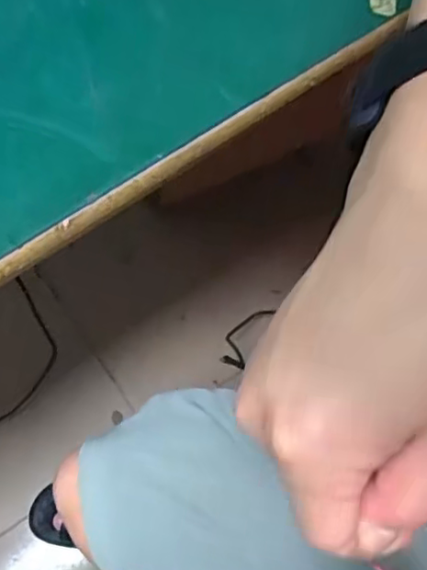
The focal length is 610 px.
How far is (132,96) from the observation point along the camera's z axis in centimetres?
26.6

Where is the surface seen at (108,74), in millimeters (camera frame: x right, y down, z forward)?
(-45, -84, 268)

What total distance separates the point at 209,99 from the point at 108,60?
0.045 meters

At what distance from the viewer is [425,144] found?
7.99 inches

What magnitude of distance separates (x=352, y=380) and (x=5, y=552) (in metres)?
0.858

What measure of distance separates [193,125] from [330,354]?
0.123 meters

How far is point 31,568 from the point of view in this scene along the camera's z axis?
86.0 cm

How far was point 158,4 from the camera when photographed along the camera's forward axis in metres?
0.285

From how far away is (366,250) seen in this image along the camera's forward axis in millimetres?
202

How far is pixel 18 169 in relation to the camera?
25.0 cm

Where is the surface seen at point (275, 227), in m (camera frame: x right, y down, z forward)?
(0.094, -0.084, 1.039)

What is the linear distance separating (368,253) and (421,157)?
3.1 cm

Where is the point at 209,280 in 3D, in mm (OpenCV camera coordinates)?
(-11, 0, 1062)

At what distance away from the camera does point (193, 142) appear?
0.264 metres

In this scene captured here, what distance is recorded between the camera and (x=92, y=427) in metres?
0.962

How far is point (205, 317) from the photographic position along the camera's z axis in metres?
1.076

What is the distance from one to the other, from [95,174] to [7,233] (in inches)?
1.66
